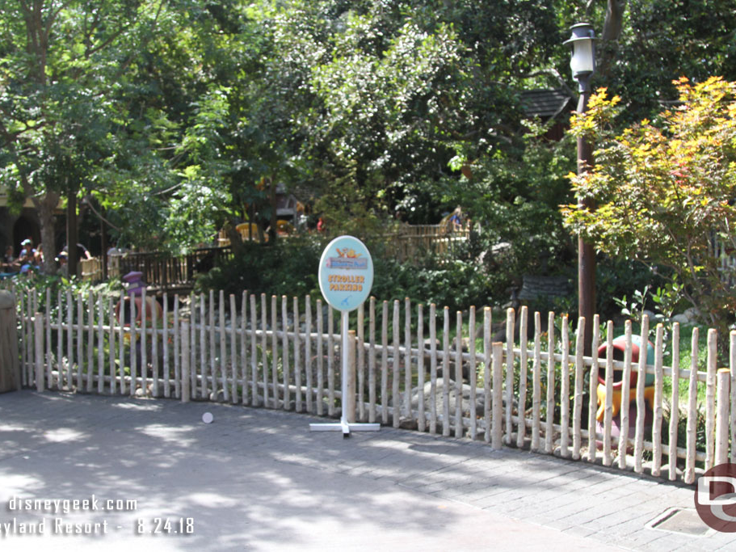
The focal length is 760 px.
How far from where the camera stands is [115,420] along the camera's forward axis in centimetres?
797

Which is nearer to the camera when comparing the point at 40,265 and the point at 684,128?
the point at 684,128

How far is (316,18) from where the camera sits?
14186 millimetres

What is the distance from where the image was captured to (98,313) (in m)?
9.35

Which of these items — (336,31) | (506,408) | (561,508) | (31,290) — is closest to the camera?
(561,508)

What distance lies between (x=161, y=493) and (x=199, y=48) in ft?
33.5

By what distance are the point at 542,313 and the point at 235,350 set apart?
482cm

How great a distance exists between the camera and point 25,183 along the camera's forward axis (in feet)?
34.7

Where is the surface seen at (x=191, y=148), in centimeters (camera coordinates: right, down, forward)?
(-262, -190, 1131)

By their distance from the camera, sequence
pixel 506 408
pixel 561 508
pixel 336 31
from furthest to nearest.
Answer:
pixel 336 31, pixel 506 408, pixel 561 508

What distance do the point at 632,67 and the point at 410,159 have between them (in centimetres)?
367

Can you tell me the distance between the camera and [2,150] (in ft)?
32.2

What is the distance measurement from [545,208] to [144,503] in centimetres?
727

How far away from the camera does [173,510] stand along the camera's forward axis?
5381mm

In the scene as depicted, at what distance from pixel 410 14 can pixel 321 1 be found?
8.92ft

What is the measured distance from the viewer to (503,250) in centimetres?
1291

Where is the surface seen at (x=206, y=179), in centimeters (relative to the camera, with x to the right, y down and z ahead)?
(-225, -135, 1062)

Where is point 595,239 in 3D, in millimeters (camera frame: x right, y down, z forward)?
(2066, -330, 6943)

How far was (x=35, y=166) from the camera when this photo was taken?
10.1 meters

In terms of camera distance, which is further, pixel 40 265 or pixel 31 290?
pixel 40 265

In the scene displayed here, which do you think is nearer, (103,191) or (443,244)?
(103,191)

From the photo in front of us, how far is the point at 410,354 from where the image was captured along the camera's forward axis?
23.9ft

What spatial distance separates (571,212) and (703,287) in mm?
1318
